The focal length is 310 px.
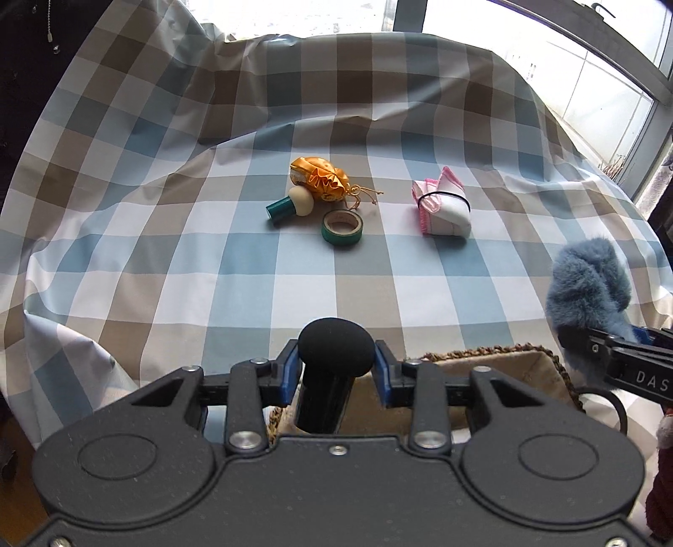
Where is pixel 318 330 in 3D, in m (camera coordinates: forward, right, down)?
(0.133, -0.009, 0.024)

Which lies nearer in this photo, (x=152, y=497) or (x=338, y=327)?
(x=152, y=497)

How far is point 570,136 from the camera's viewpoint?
2149 millimetres

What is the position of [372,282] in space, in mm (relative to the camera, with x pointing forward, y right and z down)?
(330, 34, 8)

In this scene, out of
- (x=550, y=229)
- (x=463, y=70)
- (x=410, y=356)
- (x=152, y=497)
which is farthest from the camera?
(x=463, y=70)

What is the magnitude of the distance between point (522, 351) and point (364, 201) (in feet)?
0.915

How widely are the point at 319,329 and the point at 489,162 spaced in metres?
0.547

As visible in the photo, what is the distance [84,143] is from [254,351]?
1.497 feet

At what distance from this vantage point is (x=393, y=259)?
0.352 m

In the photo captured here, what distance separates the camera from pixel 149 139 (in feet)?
1.431

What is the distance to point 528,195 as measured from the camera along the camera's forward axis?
47.3 cm

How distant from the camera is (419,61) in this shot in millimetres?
462

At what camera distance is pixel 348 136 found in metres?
0.489

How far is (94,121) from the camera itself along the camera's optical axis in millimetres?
355

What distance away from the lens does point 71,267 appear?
0.979 ft

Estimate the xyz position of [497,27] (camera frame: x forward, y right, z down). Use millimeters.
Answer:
(2720, 2047, -3215)

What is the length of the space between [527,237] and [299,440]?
455 millimetres

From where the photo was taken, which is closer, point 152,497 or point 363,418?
point 152,497

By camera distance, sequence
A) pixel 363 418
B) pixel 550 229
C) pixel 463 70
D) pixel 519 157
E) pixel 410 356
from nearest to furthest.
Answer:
pixel 363 418
pixel 410 356
pixel 550 229
pixel 463 70
pixel 519 157

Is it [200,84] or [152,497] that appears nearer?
[152,497]

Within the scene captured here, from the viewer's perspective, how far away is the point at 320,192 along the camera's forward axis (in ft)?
1.194

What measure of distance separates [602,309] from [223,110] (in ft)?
1.900

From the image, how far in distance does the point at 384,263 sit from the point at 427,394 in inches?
10.68
